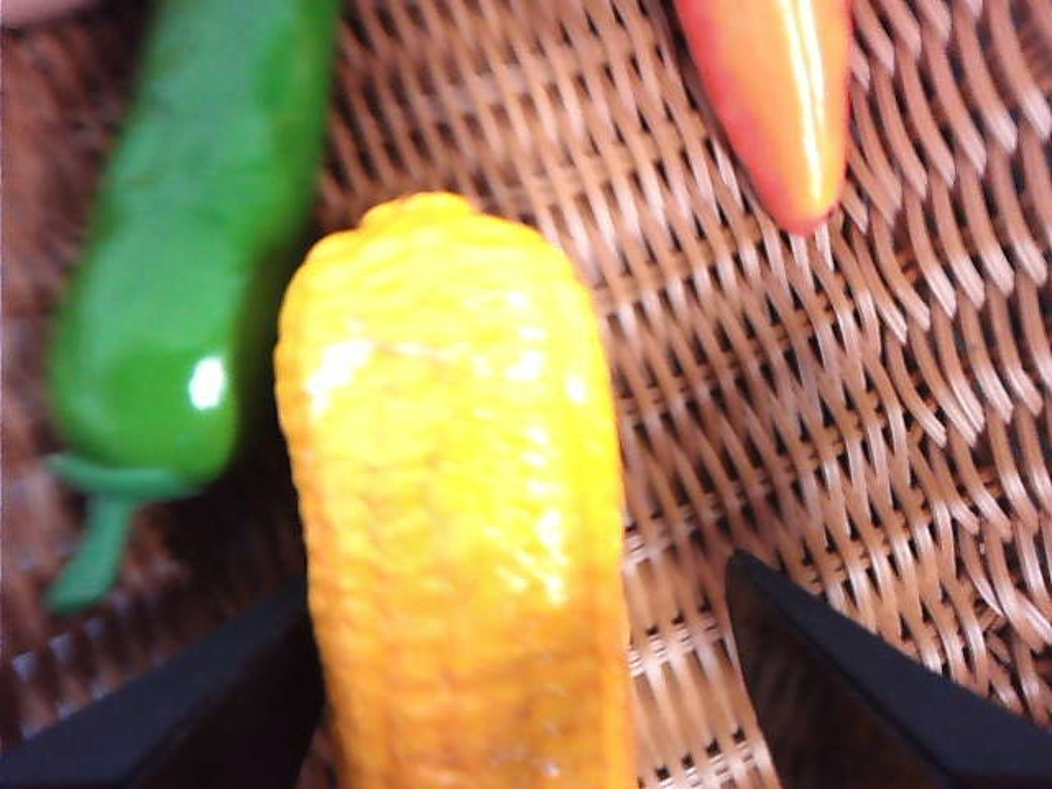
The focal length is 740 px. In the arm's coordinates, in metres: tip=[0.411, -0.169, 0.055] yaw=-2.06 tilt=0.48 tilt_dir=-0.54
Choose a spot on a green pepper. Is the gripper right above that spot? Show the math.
Green pepper: at (183, 280)
Where the gripper would land: (544, 574)
Error right in the picture ≈ -0.052 m
Error up in the picture ≈ 0.045 m
Picture right, in the arm's axes = (cos(yaw), sin(yaw)) = (cos(-2.06), sin(-2.06)) = (-0.470, -0.883)
Picture up, in the arm's axes = (-sin(yaw), cos(yaw)) = (0.883, -0.470)
Move = error right · picture right + error up · picture up = -0.052 · (-0.470, -0.883) + 0.045 · (0.883, -0.470) = (0.064, 0.025) m
Target = tip + move = (0.411, -0.169) + (0.064, 0.025) = (0.475, -0.144) m
Distance to move = √(0.064² + 0.025²) = 0.069 m
Lined up (within 0.02 m)? 0.069 ≥ 0.02, so no
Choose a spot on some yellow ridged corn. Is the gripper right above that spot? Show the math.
Yellow ridged corn: at (452, 526)
Where the gripper would land: (544, 574)
Error right in the picture ≈ -0.012 m
Error up in the picture ≈ 0.010 m
Picture right, in the arm's axes = (cos(yaw), sin(yaw)) = (cos(-2.06), sin(-2.06)) = (-0.470, -0.883)
Picture up, in the arm's axes = (-sin(yaw), cos(yaw)) = (0.883, -0.470)
Move = error right · picture right + error up · picture up = -0.012 · (-0.470, -0.883) + 0.010 · (0.883, -0.470) = (0.014, 0.006) m
Target = tip + move = (0.411, -0.169) + (0.014, 0.006) = (0.425, -0.163) m
Distance to move = √(0.014² + 0.006²) = 0.015 m
Lined up (within 0.02 m)? 0.015 < 0.02, so yes
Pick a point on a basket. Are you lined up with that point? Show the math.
Basket: at (789, 364)
Where the gripper would land: (544, 574)
Error right in the picture ≈ 0.049 m
Error up in the picture ≈ 0.037 m
Picture right, in the arm's axes = (cos(yaw), sin(yaw)) = (cos(-2.06), sin(-2.06)) = (-0.470, -0.883)
Picture up, in the arm's axes = (-sin(yaw), cos(yaw)) = (0.883, -0.470)
Move = error right · picture right + error up · picture up = 0.049 · (-0.470, -0.883) + 0.037 · (0.883, -0.470) = (0.010, -0.061) m
Target = tip + move = (0.411, -0.169) + (0.010, -0.061) = (0.421, -0.230) m
Distance to move = √(0.010² + (-0.061)²) = 0.062 m
Lined up (within 0.02 m)? 0.062 ≥ 0.02, so no
